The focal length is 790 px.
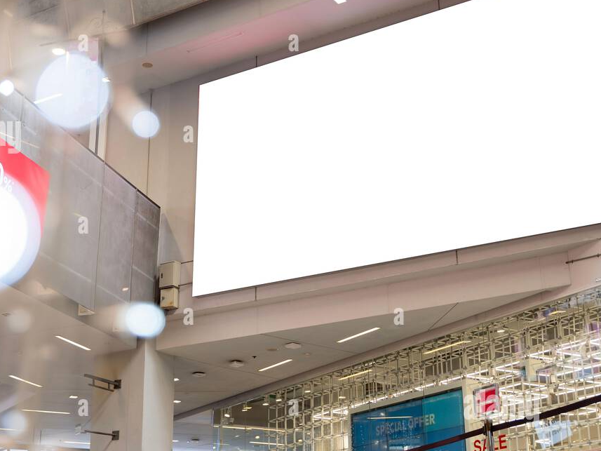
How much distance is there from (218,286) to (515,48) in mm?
5939

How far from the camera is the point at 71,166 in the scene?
12108mm

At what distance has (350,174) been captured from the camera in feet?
41.5

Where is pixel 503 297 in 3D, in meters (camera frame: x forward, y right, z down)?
(11.36, 2.90, 1.03)

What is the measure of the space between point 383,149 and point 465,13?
7.91ft

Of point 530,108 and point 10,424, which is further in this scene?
point 10,424

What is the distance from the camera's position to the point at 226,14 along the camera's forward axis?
1373 centimetres

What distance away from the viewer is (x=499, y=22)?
1201cm

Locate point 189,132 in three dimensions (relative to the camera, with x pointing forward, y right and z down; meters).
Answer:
(14.71, -2.04, -1.70)

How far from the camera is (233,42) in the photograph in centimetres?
1401

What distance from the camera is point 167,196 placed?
570 inches

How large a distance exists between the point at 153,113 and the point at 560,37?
755 cm

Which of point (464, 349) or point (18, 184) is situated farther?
point (464, 349)

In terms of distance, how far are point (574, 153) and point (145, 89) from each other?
825cm

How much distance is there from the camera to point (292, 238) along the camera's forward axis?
12.8 meters

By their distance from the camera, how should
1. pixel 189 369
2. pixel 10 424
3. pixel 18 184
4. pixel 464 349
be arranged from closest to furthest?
pixel 18 184, pixel 464 349, pixel 189 369, pixel 10 424

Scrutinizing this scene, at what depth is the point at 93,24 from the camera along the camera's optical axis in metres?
13.6

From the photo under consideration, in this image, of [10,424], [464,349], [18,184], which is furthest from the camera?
[10,424]

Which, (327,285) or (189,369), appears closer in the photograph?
(327,285)

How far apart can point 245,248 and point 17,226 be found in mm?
3624

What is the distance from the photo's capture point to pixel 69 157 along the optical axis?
1223cm

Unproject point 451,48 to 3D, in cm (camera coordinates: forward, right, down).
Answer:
(1231, 232, -270)

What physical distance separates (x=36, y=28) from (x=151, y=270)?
813cm
